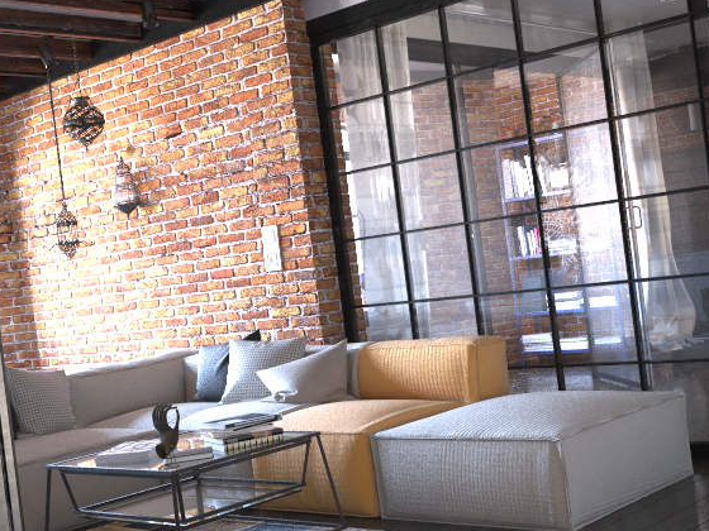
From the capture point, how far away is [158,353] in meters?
7.15

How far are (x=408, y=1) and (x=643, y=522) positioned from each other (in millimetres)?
3034

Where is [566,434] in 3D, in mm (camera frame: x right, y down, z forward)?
(754, 603, 4050)

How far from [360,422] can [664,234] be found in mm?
1620

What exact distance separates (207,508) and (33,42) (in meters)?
3.91

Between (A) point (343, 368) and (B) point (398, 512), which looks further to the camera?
(A) point (343, 368)

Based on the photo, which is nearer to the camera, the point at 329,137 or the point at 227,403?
the point at 227,403

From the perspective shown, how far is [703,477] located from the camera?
185 inches

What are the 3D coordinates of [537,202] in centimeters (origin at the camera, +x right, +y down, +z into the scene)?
(88, -30, 550)

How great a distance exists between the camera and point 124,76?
7.17 meters

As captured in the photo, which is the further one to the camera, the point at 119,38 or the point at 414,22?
the point at 119,38

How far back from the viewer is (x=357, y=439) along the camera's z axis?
181 inches

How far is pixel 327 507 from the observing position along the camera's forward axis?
472cm

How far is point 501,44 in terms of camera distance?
5.57 metres

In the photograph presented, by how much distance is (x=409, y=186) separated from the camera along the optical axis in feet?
19.7

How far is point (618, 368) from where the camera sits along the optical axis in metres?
5.30

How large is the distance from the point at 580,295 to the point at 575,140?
73cm

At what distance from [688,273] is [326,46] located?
2420 mm

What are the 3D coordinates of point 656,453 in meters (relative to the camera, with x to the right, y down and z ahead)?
(1.19, 0.74, 4.49)

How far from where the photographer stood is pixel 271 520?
15.2 ft

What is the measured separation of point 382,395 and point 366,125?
1.56 m

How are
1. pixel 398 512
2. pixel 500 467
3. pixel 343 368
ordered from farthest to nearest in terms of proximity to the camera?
pixel 343 368 > pixel 398 512 > pixel 500 467

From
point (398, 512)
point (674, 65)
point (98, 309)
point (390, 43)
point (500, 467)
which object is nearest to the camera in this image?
point (500, 467)
